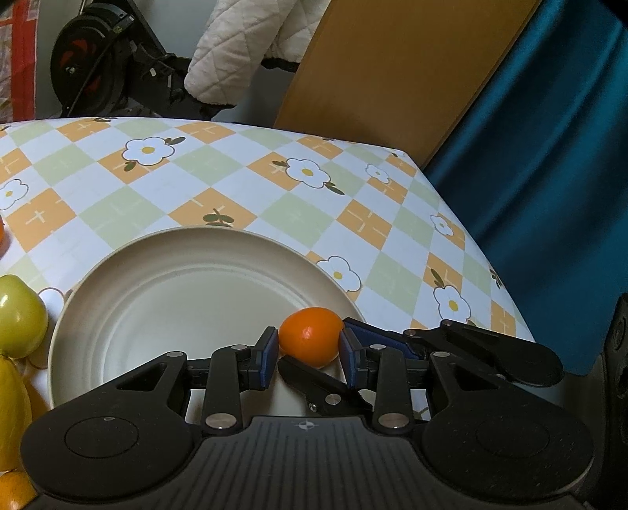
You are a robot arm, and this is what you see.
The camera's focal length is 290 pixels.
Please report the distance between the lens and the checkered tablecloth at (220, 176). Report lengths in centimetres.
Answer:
Roughly 26.7 centimetres.
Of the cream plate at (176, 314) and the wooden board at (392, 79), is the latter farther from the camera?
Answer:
Yes.
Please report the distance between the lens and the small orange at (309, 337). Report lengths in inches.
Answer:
The depth is 6.2 inches.
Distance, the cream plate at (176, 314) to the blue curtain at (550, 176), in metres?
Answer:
0.568 metres
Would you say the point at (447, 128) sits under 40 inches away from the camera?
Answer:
Yes.
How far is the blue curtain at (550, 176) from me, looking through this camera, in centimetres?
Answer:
Estimated at 35.9 centimetres.
